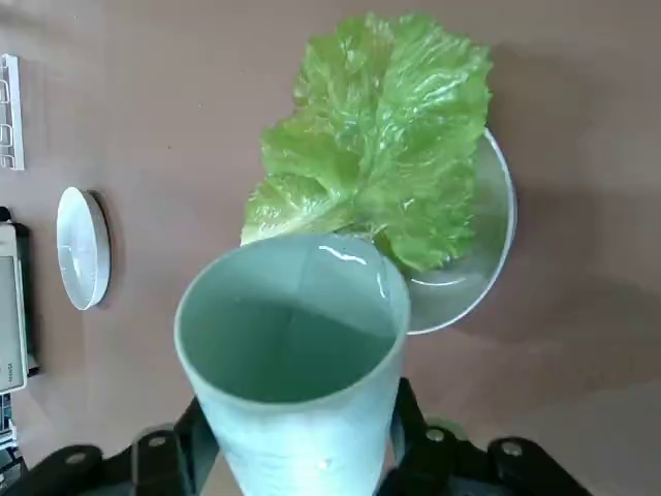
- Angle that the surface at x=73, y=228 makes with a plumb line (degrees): 77°
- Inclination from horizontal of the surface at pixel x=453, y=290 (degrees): 31°
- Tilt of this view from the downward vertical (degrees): 41°
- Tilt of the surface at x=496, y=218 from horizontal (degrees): 16°
